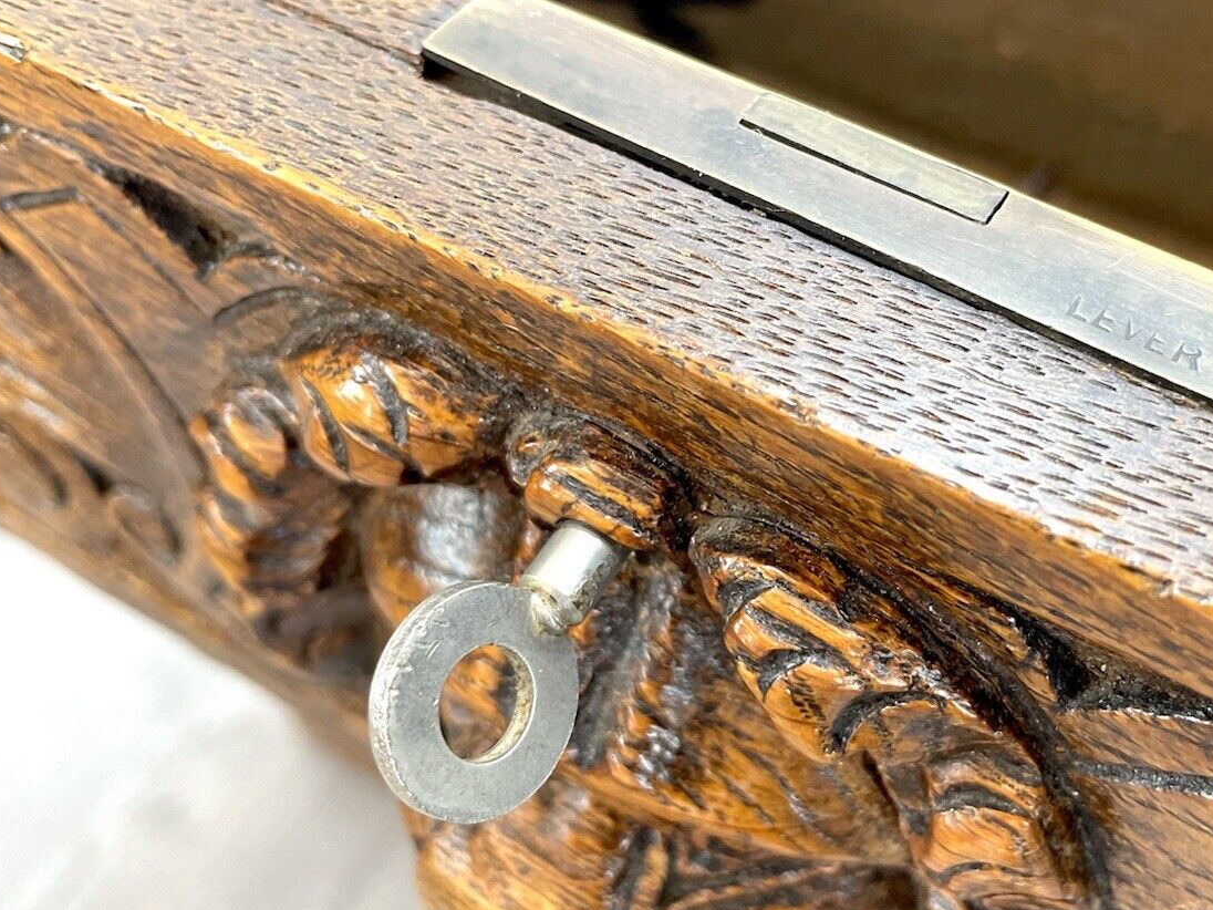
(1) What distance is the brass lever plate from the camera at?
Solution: about 168 mm
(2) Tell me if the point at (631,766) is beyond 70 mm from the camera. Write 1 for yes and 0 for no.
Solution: 1
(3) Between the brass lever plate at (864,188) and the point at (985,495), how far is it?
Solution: about 31 mm
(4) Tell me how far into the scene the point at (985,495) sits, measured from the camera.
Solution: about 147 mm
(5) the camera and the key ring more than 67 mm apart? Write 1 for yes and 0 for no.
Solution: 1
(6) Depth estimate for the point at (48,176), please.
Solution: about 182 mm
